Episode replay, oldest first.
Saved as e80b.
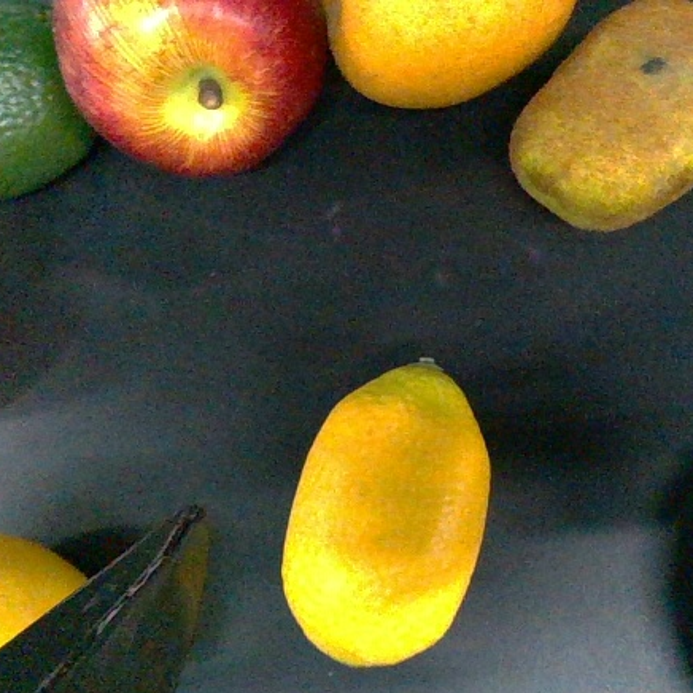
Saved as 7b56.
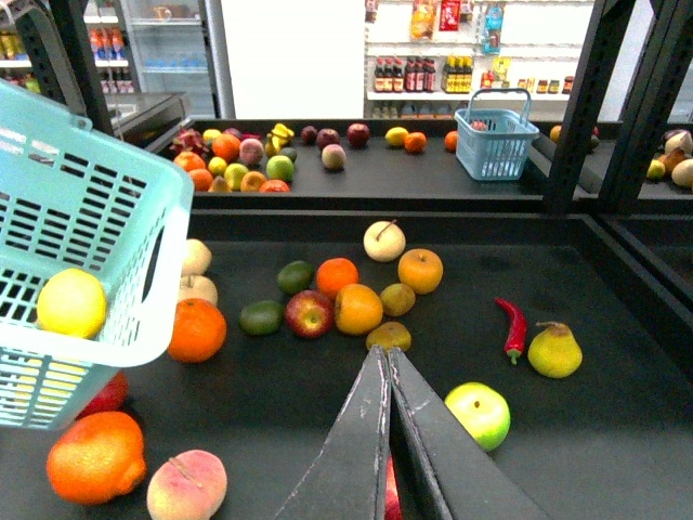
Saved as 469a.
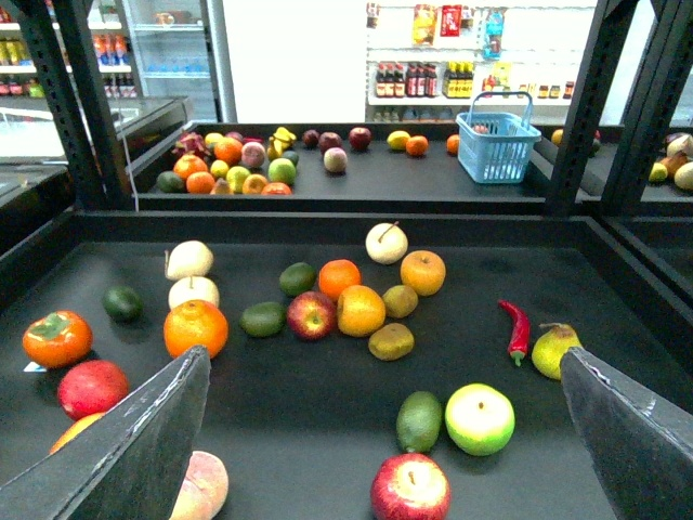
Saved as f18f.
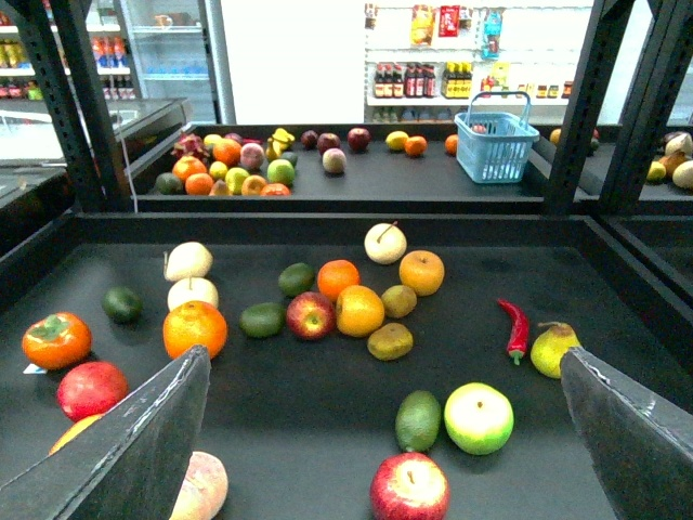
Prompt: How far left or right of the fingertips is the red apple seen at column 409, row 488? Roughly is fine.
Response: right: 6 centimeters

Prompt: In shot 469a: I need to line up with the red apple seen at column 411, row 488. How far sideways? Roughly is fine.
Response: right: 6 centimeters

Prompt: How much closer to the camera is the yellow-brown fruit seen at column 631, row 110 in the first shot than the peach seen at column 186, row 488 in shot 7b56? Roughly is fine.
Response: 27 centimeters

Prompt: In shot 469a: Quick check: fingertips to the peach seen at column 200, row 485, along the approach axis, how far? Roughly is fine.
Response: 19 centimeters

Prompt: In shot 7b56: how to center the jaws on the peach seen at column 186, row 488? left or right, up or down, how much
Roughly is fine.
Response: left: 17 centimeters, down: 35 centimeters

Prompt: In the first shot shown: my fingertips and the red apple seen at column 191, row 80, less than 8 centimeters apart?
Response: no

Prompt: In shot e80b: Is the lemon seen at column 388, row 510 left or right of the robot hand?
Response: left

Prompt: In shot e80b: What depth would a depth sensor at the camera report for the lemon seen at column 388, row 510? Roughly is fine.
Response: 16 centimeters

